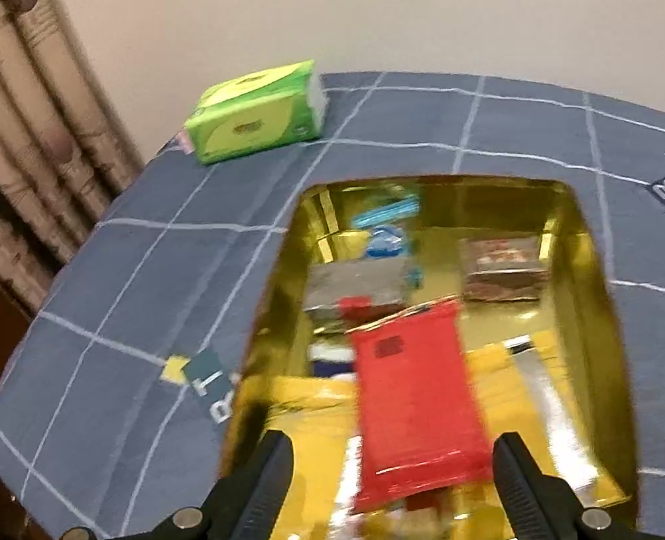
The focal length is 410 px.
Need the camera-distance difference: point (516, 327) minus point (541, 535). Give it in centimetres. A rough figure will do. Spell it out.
Sixteen centimetres.

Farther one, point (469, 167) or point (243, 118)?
Point (243, 118).

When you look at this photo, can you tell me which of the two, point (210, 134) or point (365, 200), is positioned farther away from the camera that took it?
Point (210, 134).

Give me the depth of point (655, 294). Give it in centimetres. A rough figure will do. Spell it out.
Twenty-one centimetres.

